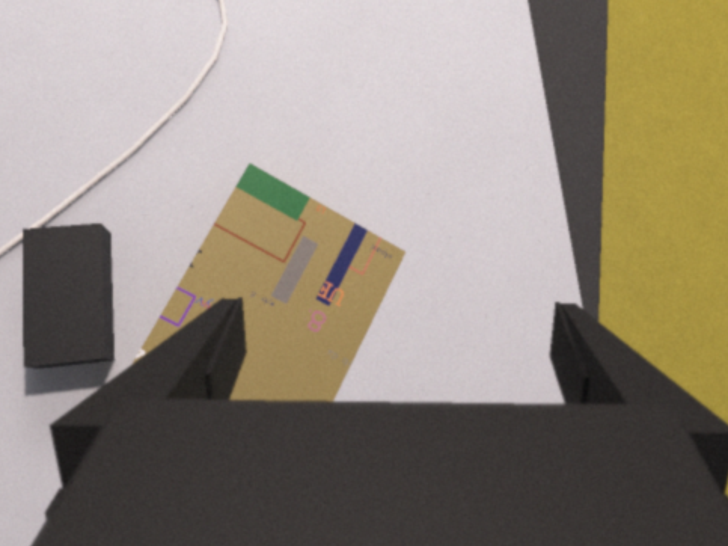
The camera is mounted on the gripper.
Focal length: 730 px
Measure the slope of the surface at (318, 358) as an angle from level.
11°.
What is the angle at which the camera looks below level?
78°.
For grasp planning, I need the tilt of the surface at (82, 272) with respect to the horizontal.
0°.
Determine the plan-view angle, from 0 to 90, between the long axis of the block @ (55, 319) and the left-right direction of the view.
84°.
